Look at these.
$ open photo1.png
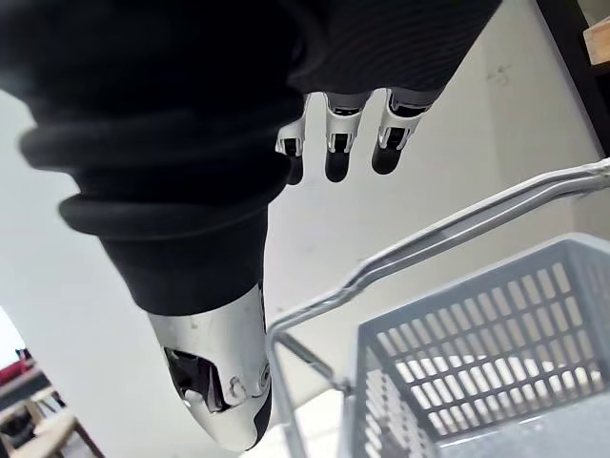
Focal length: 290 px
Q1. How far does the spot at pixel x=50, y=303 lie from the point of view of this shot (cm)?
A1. Around 58.9 centimeters

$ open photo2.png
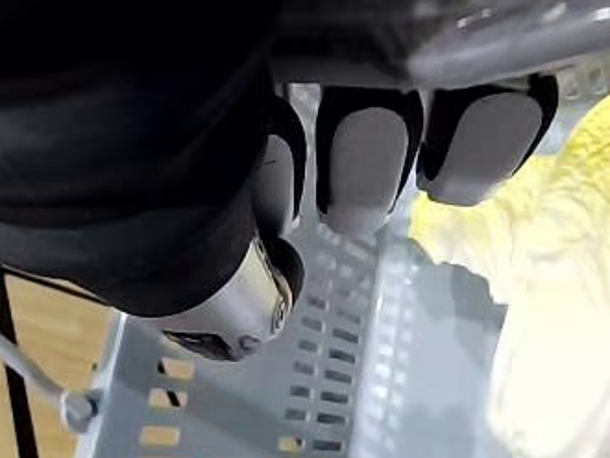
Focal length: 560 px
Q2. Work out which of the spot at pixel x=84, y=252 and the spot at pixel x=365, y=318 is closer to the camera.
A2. The spot at pixel x=84, y=252

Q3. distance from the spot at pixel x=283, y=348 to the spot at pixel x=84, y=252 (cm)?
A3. Around 24.1 centimeters

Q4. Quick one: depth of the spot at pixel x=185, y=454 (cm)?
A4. Around 24.3 centimeters

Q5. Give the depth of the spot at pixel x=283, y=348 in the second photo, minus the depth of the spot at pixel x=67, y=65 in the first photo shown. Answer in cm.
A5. 24.0 centimeters

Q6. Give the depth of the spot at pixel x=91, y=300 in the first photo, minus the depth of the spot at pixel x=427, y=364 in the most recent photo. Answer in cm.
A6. 26.6 centimeters

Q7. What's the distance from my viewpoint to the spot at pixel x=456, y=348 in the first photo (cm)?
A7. Around 32.3 centimeters

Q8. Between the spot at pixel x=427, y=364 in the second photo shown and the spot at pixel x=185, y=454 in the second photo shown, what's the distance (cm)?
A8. Around 15.6 centimeters

